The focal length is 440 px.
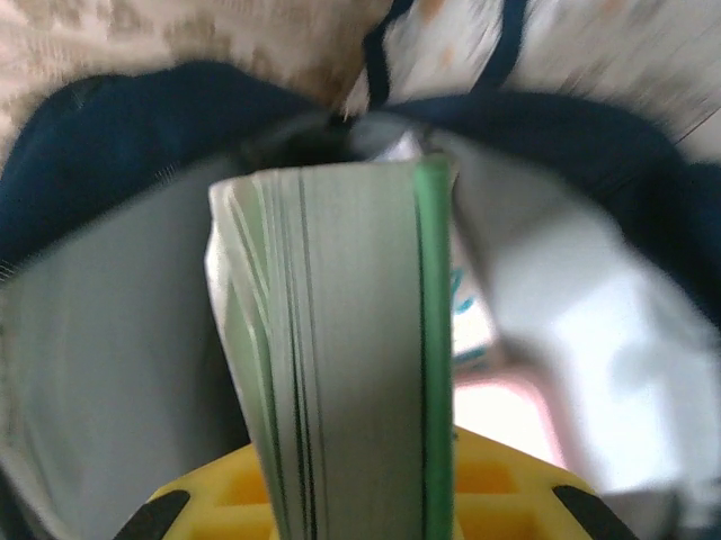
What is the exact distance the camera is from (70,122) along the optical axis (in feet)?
0.60

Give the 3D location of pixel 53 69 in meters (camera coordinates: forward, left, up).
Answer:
(0.442, 0.316, 0.204)

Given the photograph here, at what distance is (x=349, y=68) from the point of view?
0.52 m

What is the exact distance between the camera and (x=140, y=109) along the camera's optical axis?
0.19 m

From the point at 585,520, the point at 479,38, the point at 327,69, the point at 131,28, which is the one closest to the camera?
the point at 585,520

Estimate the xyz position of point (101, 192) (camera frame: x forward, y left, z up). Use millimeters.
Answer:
(183, 110, 32)

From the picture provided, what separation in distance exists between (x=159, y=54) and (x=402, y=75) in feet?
0.84

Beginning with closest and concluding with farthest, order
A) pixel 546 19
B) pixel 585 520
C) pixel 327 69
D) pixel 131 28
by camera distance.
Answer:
pixel 585 520
pixel 546 19
pixel 131 28
pixel 327 69

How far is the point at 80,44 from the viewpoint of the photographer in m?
0.43

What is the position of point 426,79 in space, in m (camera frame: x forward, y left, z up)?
(0.386, -0.055, 0.168)

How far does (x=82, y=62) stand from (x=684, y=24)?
508 mm

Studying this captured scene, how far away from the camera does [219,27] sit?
1.457 feet

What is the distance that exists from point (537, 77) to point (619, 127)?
3.12 inches

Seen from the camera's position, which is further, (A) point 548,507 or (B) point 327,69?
(B) point 327,69

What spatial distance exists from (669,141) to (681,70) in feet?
0.12

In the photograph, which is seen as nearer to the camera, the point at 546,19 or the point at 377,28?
the point at 546,19

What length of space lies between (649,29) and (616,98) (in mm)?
36

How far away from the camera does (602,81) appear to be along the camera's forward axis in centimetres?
24.9

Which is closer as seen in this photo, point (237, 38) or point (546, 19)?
point (546, 19)

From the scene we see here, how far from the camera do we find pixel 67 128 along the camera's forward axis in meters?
0.18

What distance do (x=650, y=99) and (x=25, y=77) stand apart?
1.802ft

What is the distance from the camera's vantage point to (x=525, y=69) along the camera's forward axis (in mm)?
296

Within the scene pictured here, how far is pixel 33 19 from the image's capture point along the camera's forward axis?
0.40 metres
